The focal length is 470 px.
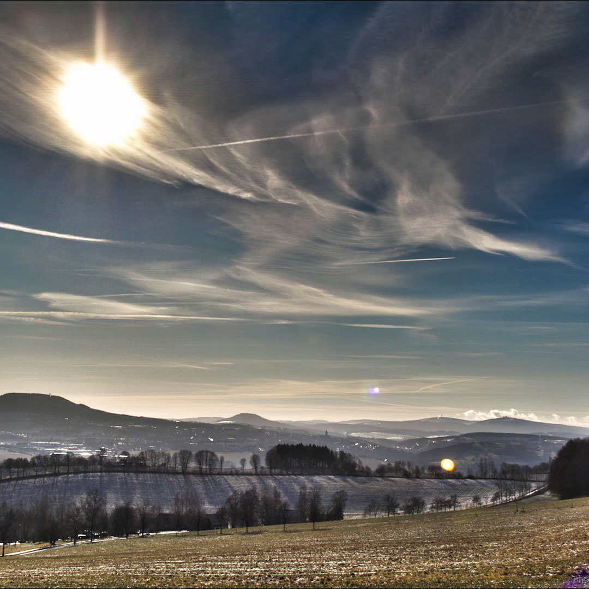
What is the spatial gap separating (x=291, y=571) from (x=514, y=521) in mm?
43288

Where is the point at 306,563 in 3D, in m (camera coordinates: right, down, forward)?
(0.90, 19.80, 34.53)

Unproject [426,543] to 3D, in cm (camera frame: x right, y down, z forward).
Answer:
(1246, 2345, 4422)

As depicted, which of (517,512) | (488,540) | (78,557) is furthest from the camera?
(517,512)

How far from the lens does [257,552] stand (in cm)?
4594

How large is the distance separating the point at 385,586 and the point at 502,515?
6157cm

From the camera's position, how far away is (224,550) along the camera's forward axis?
5206 cm

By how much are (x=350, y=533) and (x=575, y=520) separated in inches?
1189

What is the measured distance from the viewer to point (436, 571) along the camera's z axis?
91.0 feet

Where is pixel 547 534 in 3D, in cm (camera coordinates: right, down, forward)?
(2226, 2111, 4125)

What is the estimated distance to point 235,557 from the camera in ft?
139

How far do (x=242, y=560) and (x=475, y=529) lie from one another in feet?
100

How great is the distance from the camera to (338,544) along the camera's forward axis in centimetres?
5144

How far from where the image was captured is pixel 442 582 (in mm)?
24359

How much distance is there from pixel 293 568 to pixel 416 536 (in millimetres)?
27279

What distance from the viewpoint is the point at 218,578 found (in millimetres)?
28766

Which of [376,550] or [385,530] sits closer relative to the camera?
[376,550]

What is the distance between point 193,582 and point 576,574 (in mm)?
20965

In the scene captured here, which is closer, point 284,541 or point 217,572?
point 217,572

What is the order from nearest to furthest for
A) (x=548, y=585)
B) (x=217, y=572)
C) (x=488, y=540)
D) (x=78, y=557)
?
(x=548, y=585) → (x=217, y=572) → (x=488, y=540) → (x=78, y=557)

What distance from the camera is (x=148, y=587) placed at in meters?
26.8

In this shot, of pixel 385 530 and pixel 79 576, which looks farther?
pixel 385 530

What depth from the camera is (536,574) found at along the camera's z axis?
24.5 meters
